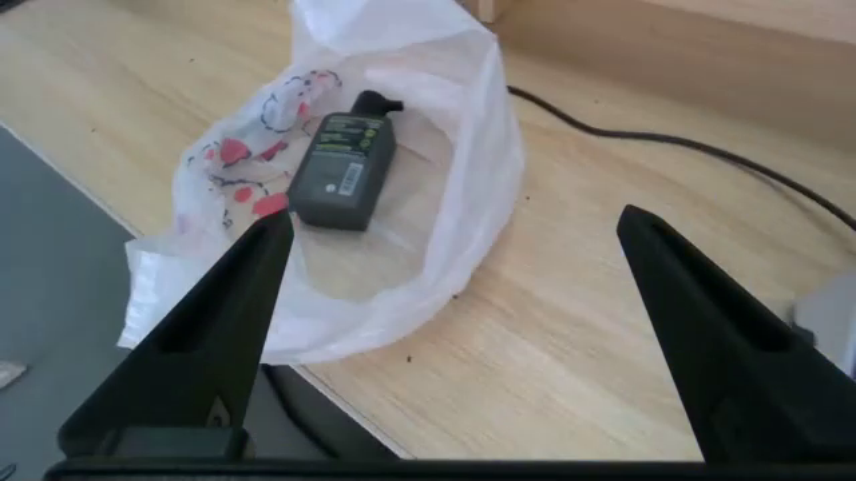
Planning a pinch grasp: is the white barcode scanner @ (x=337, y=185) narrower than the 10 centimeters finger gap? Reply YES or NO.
YES
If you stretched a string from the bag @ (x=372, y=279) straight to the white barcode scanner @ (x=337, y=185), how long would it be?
about 7.9 centimeters
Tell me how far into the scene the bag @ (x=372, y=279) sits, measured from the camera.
about 32.5 centimeters
